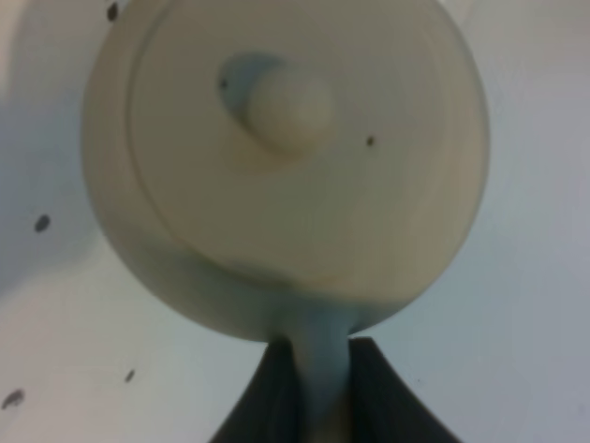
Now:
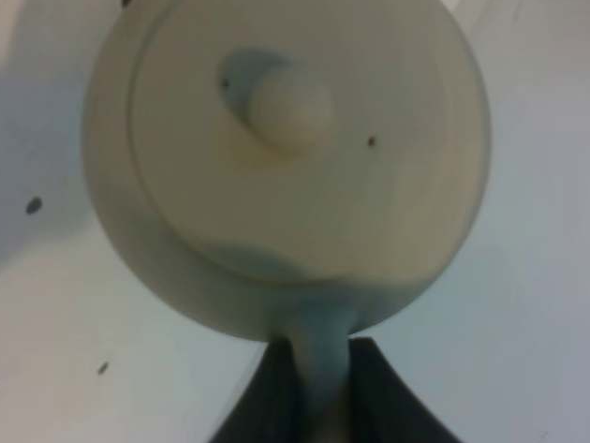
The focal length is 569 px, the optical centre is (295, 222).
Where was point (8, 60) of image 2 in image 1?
[1, 85]
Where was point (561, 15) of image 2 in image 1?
out of view
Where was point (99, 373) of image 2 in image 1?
[125, 381]
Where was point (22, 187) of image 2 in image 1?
[27, 207]
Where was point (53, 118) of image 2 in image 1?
[51, 137]
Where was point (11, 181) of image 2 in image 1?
[16, 202]
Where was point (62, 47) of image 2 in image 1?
[52, 67]
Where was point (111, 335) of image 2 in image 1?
[132, 345]
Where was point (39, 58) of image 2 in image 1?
[31, 80]
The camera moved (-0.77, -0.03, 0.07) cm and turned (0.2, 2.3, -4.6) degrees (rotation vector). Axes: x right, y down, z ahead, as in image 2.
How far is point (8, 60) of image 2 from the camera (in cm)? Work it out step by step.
In image 1: (1, 85)
Lens distortion: small
Without the rotation = (1, 85) rotated by (-0.2, -2.3, 4.6) degrees = (-16, 60)
Shift in x = -16 - 8 = -24 px
Pixels from centre = -16 - 295 = -311 px
Depth = (focal length * move right - pixels from centre * move ahead) / shift = (569 * (-0.77) - (-311) * 0.07) / (-24) = (-438.13 - (-21.77)) / (-24) = -416.36 / (-24) = 17.3 cm
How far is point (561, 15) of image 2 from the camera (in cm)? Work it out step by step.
In image 1: out of view, so can't triangulate
Depth by eye ~ 43.4 cm
